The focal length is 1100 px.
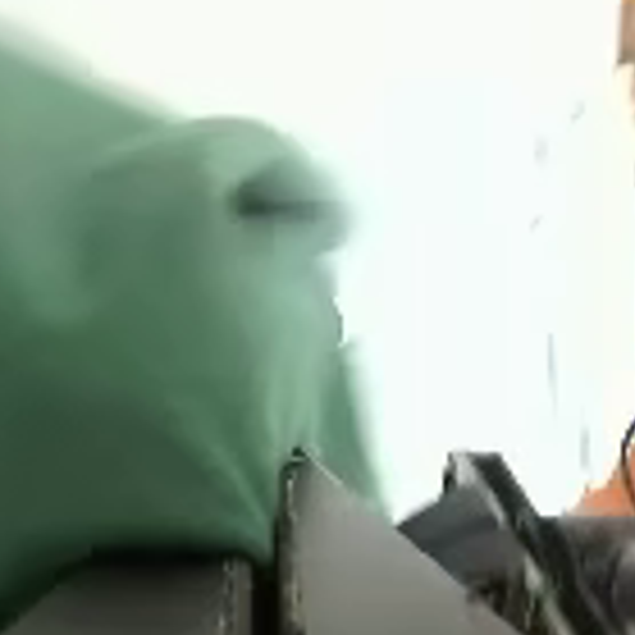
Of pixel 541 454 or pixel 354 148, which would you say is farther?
pixel 541 454

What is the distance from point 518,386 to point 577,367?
12.8cm

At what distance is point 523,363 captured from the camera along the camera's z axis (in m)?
0.781

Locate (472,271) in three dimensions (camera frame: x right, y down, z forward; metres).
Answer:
(0.098, -0.029, 0.695)

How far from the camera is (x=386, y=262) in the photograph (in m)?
0.579

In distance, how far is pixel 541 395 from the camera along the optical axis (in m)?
0.816

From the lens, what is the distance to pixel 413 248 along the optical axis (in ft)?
1.991

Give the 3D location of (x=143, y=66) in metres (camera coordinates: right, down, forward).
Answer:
(-0.062, -0.089, 0.388)

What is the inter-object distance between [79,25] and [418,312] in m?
0.307

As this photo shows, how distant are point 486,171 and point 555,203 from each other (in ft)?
0.464

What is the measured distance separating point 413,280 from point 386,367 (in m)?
0.056

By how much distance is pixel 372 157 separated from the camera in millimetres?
555

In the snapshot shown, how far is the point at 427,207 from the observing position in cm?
61.8

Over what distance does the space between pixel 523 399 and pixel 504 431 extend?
0.152 feet

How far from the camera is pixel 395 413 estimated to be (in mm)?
600

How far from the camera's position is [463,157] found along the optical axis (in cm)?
66.5

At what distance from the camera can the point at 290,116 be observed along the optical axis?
0.481 metres

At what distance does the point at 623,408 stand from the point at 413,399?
0.446 meters

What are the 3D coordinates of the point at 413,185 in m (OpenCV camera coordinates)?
(0.052, -0.072, 0.600)
